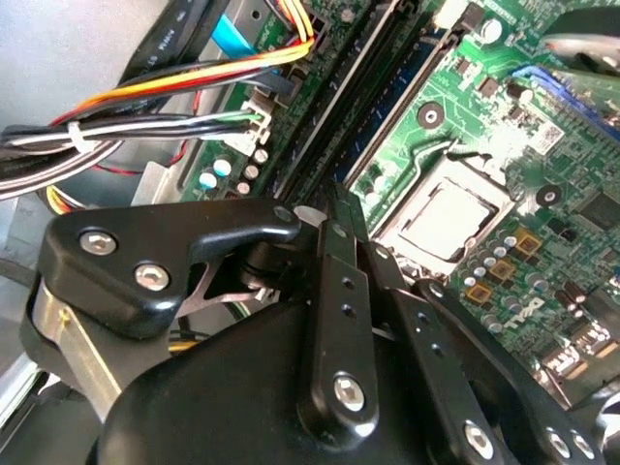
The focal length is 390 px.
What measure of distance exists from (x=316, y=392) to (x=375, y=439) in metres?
0.015

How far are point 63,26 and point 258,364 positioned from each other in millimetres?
178

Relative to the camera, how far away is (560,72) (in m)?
0.137

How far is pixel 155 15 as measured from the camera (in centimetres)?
16.4

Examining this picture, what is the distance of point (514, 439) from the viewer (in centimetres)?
8.5

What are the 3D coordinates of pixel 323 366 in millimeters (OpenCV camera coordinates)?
(3, 24, 68)

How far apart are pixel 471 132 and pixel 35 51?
0.200 meters

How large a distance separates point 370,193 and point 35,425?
8.20 inches

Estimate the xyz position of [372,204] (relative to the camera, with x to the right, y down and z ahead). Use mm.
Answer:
(31, -12, 188)

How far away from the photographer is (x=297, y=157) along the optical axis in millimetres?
160

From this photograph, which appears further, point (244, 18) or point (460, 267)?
point (460, 267)

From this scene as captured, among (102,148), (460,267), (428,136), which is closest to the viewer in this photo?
(102,148)

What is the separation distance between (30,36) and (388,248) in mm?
192

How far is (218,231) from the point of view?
0.095 meters

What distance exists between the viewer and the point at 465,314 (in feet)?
0.378

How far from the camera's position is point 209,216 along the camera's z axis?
3.89 inches

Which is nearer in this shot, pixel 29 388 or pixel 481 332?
pixel 481 332

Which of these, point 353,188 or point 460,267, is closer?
point 353,188

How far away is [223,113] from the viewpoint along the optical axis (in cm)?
13.5

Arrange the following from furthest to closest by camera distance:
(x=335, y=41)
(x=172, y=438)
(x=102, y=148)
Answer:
(x=335, y=41), (x=102, y=148), (x=172, y=438)

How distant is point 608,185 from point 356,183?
0.404 feet

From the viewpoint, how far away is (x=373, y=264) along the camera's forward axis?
120 mm

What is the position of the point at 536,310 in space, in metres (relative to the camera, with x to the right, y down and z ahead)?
(0.133, 0.047, 0.223)
